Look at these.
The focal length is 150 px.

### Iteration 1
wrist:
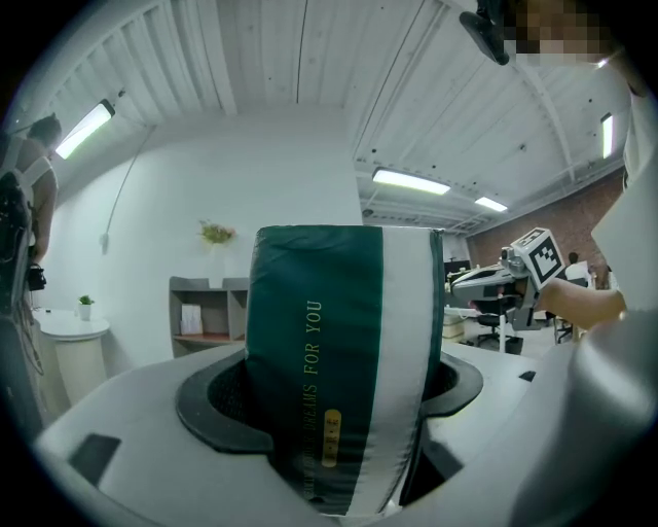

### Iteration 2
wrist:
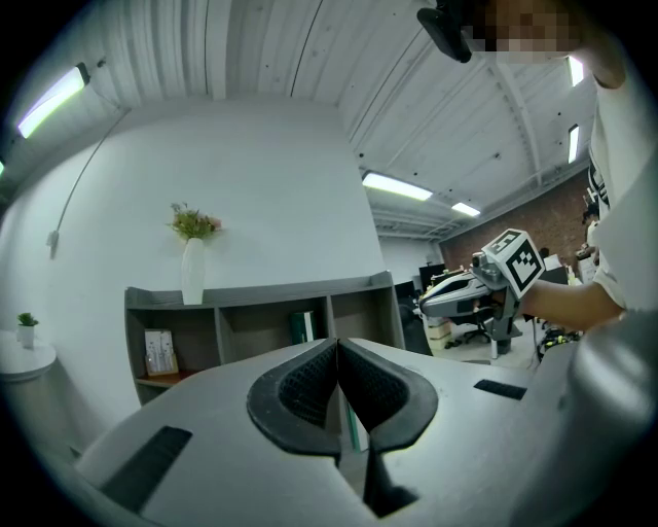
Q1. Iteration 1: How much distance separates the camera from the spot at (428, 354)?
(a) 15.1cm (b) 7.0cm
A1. (b) 7.0cm

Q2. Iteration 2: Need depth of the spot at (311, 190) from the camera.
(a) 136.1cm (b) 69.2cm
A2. (b) 69.2cm

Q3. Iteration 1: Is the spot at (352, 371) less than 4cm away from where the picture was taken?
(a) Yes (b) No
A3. (b) No

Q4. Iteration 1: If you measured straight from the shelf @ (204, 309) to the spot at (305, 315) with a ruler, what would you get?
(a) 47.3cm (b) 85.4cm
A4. (b) 85.4cm

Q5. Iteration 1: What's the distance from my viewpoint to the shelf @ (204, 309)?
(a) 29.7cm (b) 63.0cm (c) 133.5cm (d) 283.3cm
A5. (b) 63.0cm

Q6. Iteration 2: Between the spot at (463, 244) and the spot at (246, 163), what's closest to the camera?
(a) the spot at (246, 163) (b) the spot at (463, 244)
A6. (a) the spot at (246, 163)

